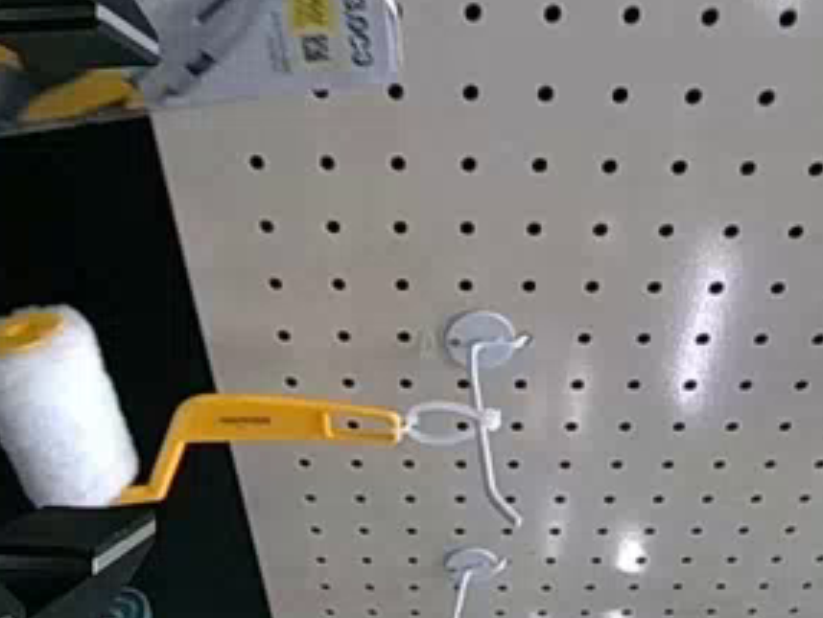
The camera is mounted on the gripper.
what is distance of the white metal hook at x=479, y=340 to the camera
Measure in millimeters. About 298mm.
